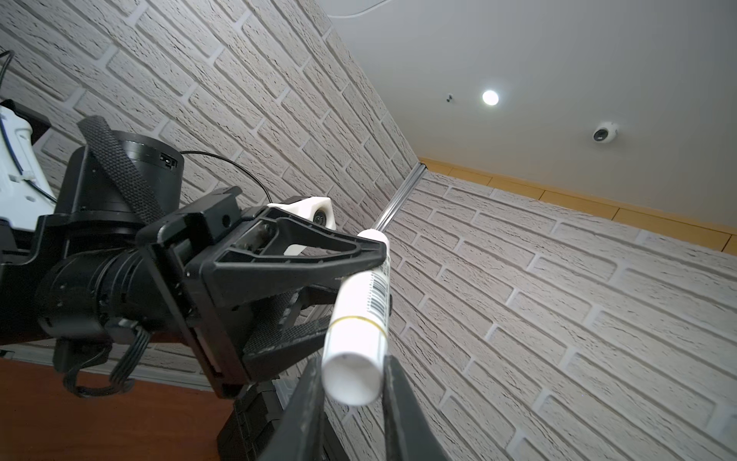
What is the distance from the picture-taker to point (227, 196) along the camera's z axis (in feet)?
0.454

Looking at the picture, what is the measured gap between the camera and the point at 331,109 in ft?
2.458

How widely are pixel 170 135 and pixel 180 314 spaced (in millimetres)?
607

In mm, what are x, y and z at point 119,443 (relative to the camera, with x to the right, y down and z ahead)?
(-451, 389, 495)

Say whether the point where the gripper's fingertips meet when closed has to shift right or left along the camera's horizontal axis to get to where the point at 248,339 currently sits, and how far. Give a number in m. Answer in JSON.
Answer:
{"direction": "left", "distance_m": 0.057}

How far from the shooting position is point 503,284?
0.643 meters

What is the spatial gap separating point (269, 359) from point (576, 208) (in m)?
0.778

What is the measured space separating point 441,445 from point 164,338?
0.149m

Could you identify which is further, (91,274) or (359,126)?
(359,126)

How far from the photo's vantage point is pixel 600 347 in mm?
486

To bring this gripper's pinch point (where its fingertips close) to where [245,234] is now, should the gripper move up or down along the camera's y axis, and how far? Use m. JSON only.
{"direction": "up", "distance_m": 0.046}

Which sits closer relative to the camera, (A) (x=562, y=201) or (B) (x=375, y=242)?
(B) (x=375, y=242)

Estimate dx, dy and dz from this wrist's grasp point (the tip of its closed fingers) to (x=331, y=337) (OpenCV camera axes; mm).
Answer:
(-9, -13, -3)

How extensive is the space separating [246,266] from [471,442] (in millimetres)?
657

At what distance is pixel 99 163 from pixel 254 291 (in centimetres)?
13.2

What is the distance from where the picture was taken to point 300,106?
70.3 cm

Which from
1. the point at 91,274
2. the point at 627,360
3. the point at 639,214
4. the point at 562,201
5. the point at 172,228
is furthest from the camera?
the point at 562,201

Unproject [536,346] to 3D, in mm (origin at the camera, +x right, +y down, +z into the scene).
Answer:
(383, 238, 547)

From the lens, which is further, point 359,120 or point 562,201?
point 359,120

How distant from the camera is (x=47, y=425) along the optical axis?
45.1 cm

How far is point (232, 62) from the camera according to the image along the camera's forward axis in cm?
59.1

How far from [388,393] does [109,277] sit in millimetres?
151

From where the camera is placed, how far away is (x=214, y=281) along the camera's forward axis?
111 millimetres

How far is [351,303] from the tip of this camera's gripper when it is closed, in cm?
2.3

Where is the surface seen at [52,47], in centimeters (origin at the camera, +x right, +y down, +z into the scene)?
(-53.1, -29.1, 45.1)

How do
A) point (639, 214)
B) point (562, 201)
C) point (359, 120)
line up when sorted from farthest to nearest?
point (359, 120), point (562, 201), point (639, 214)

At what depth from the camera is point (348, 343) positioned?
0.290ft
